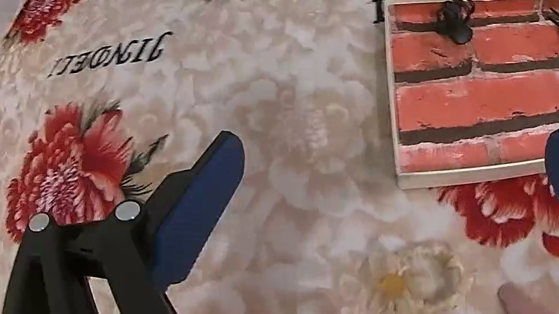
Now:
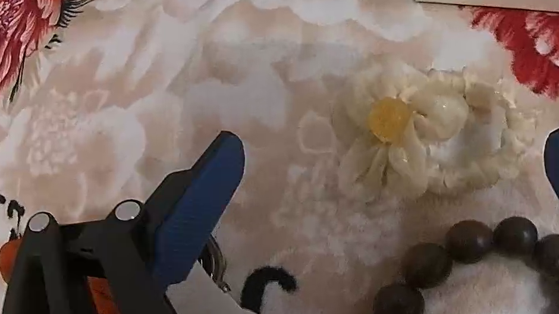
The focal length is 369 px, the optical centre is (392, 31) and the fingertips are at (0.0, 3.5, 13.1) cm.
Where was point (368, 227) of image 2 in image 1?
out of view
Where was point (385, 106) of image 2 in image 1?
[390, 279]
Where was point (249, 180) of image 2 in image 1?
out of view
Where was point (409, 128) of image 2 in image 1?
[405, 290]
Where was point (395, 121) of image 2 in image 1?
[396, 287]
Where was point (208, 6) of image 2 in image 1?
[256, 203]
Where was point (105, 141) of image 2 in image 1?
[213, 305]
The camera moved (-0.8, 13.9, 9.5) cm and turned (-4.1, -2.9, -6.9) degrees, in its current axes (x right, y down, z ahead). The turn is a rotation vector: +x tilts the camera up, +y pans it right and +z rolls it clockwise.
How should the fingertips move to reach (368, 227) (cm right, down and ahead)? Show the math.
Match in image 1: out of view, so can't triangulate
Estimated depth ≈ 13.8 cm
Right of the camera ≈ -1.0 cm
Down from the camera ≈ 8.2 cm
From the fingertips = (right, down, depth) - fingertips = (-1.0, 8.2, 13.8) - (0.0, 3.5, 13.1) = (-1.0, 4.7, 0.7) cm
Between the fingers? no
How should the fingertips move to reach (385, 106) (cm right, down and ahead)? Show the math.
Match in image 1: (390, 279)
Lens distortion: too large to triangulate
Estimated depth ≈ 15.4 cm
Right of the camera = (x - centre x) * depth / focal length = (385 - 392) * 15.4 / 369 = -0.3 cm
Down from the camera = (y - centre y) * depth / focal length = (106 - 31) * 15.4 / 369 = 3.1 cm
From the fingertips = (right, down, depth) - fingertips = (-0.3, 3.1, 15.4) - (0.0, 3.5, 13.1) = (-0.3, -0.4, 2.3) cm
Between the fingers? no
